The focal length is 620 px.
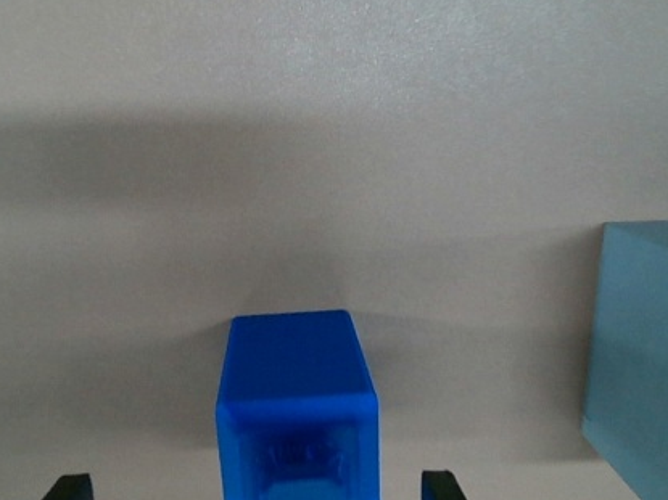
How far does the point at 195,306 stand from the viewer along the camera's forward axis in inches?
8.99

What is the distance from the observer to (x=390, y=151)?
222 millimetres

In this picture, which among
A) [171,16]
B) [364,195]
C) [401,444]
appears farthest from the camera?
[401,444]

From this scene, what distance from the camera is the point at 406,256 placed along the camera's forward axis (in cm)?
23.2

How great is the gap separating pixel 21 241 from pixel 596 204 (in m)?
0.210

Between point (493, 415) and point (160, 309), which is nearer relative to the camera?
point (160, 309)

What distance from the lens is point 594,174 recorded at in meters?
0.232

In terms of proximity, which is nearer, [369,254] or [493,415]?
[369,254]

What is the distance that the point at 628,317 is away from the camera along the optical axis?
21.9cm

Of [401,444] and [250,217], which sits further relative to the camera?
[401,444]

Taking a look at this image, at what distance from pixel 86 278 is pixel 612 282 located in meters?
0.192

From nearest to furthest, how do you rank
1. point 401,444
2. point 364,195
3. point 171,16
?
point 171,16 < point 364,195 < point 401,444

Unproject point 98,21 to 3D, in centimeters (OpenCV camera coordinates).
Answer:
(-7.8, -7.6, 20.1)

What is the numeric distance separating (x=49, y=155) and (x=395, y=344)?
5.66 inches

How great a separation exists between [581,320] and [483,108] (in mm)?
92

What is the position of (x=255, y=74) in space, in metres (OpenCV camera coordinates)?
(-0.027, -0.060, 0.211)

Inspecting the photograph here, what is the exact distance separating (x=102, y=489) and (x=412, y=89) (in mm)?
196

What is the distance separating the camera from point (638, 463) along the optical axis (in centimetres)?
21.4

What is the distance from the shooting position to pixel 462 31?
215 mm

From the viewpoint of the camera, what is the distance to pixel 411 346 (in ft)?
0.791

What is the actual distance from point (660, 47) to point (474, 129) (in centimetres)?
7.1

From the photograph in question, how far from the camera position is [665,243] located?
0.678ft

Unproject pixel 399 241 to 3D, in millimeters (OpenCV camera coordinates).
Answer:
(24, -3, 230)
